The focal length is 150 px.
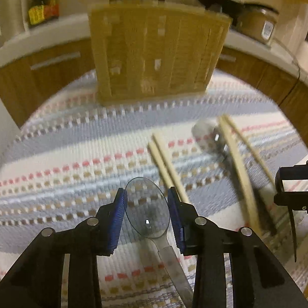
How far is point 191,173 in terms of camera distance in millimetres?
170

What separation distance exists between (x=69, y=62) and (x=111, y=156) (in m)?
0.304

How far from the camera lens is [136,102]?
219 millimetres

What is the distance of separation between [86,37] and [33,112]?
0.292 m

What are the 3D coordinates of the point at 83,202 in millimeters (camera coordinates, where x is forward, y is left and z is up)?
(139, 71, -49)

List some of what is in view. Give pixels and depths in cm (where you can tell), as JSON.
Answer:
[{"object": "clear plastic spoon", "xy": [147, 209]}, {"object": "striped woven cloth", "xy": [59, 164], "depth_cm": 15.8}, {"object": "jar", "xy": [257, 22]}, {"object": "bottle", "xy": [43, 7]}, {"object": "wooden utensil organizer", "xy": [155, 55], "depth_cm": 16.1}, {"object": "white counter", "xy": [41, 39]}]

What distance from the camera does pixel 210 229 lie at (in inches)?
2.93

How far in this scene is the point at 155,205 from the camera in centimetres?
14.7

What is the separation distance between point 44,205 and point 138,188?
0.352ft

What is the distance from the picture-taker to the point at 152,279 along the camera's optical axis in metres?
0.108

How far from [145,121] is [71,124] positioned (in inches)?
4.12

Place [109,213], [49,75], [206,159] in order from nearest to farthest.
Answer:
[109,213]
[206,159]
[49,75]

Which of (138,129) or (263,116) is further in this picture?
(263,116)

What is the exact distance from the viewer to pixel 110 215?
0.312 ft

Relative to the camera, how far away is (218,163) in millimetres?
181

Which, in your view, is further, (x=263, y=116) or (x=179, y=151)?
(x=263, y=116)

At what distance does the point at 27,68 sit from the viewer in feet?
0.805

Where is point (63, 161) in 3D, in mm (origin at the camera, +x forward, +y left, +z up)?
(160, 106, -9)
